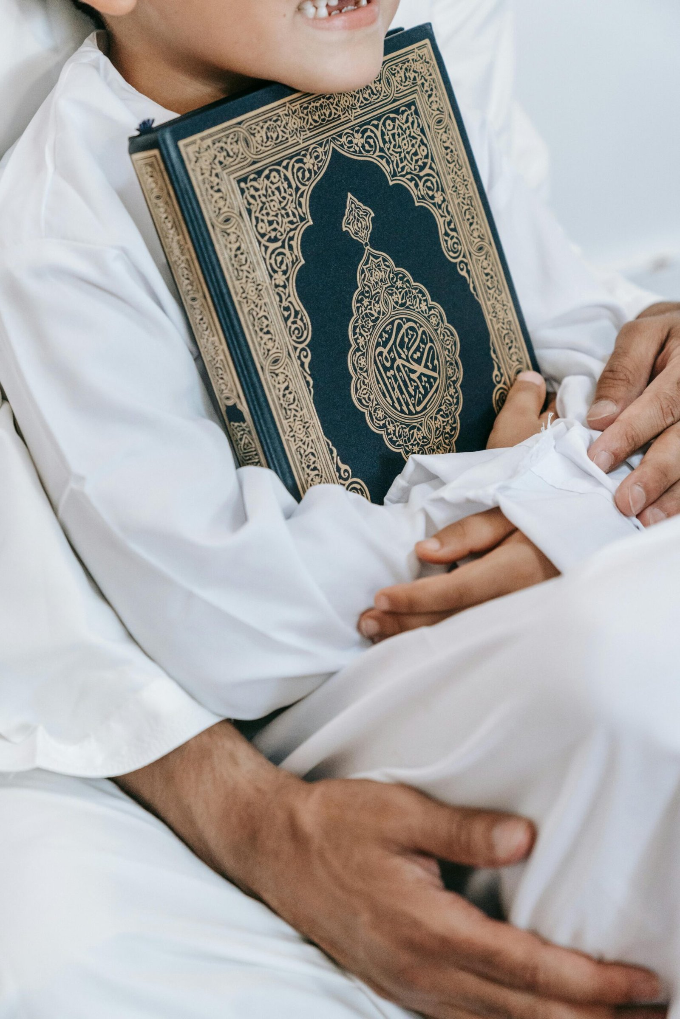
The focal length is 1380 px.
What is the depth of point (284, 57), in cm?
73.9
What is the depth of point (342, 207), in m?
0.78
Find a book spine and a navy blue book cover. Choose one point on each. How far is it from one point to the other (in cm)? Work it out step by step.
Book spine: pixel (199, 306), depth ~ 74.3 cm
Navy blue book cover: pixel (338, 270), depth ~ 77.9 cm
Gap across the image ~ 7.9 cm
Depth gap = 77.9 - 74.3 = 3.6 cm
Total distance = sqrt(gap across the image**2 + depth gap**2) = sqrt(7.9**2 + 3.6**2) = 8.7 cm
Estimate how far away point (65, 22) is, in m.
0.84
